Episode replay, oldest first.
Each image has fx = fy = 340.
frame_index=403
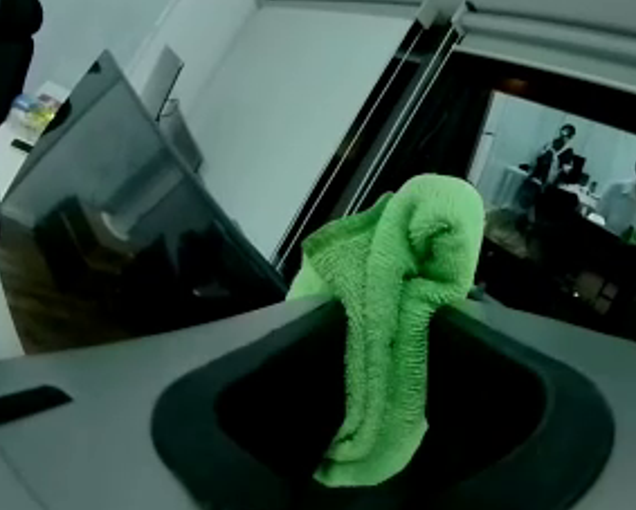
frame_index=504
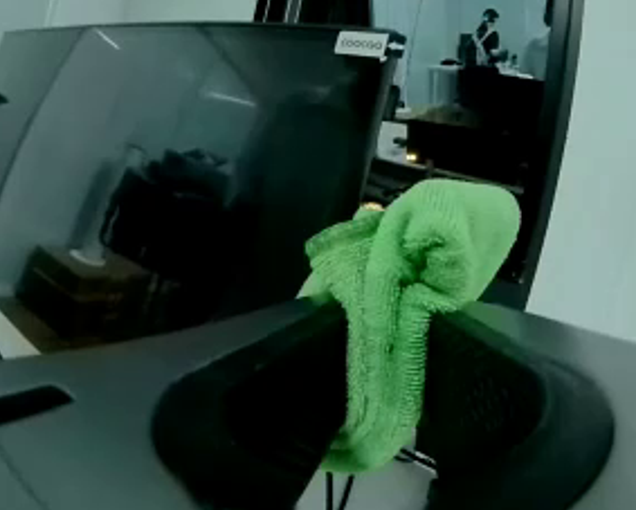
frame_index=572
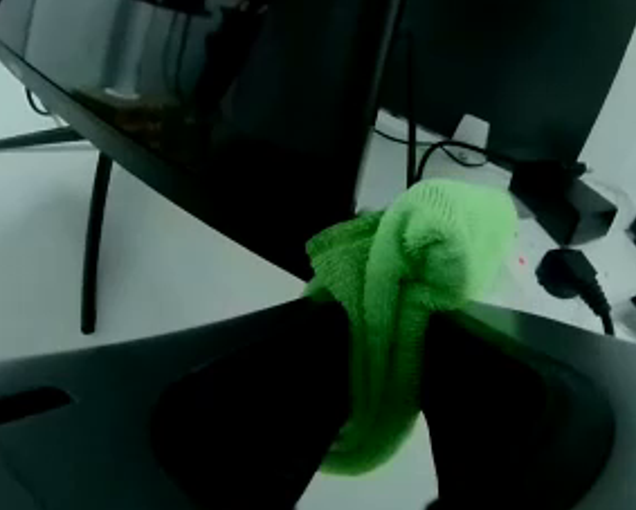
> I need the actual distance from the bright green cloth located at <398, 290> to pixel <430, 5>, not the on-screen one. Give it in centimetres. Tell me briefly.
Just about 34.0 cm.
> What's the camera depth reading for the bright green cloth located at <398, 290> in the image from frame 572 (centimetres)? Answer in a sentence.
I'd estimate 9.6 cm.
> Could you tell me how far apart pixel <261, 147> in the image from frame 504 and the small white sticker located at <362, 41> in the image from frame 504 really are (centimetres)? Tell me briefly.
roughly 6.3 cm
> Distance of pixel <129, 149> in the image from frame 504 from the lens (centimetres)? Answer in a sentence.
Its depth is about 19.1 cm.
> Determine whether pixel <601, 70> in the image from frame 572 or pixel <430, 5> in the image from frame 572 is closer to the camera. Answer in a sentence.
Pixel <601, 70> in the image from frame 572 is closer to the camera.
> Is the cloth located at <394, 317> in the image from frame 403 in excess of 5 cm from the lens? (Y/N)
Y
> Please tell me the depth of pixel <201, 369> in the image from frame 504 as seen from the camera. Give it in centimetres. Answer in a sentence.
I'd say 6.7 cm.
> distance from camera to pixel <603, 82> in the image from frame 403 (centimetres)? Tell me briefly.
About 45.9 cm from the camera.
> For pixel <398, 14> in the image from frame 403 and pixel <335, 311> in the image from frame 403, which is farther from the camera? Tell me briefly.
Pixel <398, 14> in the image from frame 403, I'd say.
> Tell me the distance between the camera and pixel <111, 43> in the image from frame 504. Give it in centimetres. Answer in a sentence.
The depth is 20.1 cm.
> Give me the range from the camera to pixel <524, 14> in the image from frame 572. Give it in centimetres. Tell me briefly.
Maybe 21.8 cm.
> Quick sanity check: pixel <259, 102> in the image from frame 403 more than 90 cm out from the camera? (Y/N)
Y
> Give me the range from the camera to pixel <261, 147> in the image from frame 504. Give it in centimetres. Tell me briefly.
Around 14.5 cm.
